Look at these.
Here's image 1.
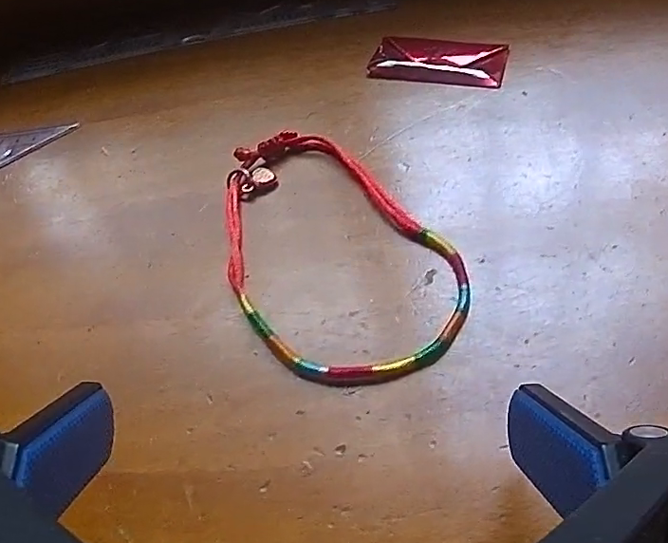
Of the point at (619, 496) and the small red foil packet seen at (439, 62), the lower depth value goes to the point at (619, 496).
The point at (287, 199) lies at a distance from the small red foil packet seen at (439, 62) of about 85 mm.
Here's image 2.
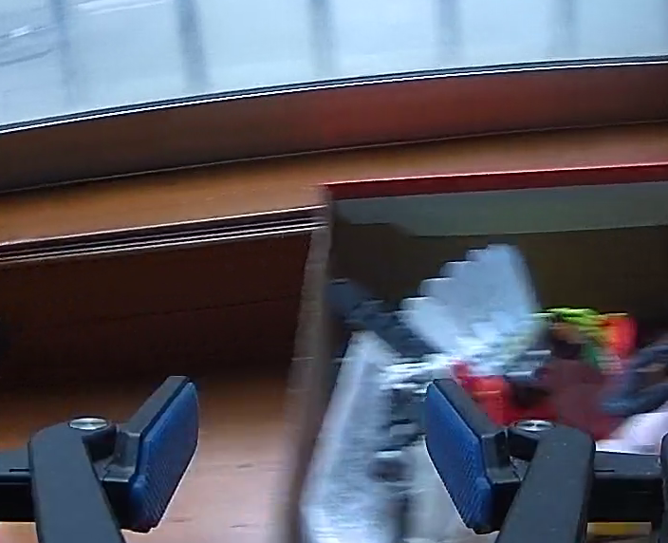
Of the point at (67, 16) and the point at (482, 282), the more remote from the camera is the point at (67, 16).
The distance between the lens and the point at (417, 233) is 392 mm.
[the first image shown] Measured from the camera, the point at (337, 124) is 257 mm away.
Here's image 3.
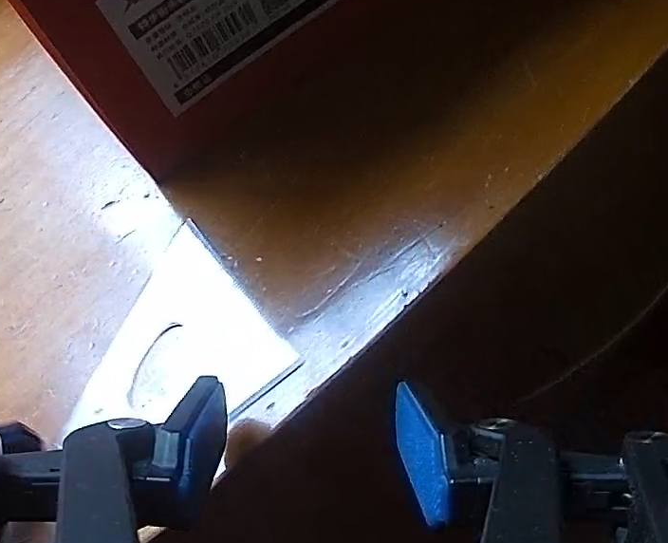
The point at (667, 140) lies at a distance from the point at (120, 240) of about 189 mm.
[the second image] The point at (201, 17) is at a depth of 575 mm.
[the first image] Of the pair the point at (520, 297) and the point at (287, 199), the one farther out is the point at (287, 199).
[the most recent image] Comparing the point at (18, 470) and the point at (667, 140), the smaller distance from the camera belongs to the point at (18, 470).
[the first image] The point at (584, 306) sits 191 mm from the camera.
